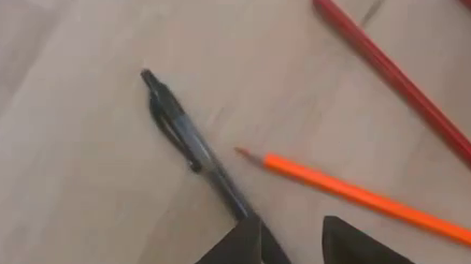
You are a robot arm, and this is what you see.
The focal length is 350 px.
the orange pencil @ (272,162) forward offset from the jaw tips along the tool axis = 7 centimetres.
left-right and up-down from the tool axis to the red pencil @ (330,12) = 3 centimetres to the right, 7 centimetres up.
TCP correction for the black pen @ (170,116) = 5 centimetres to the left, 2 centimetres up.
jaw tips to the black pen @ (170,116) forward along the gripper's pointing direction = 7 centimetres.
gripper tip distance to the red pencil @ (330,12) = 13 centimetres.
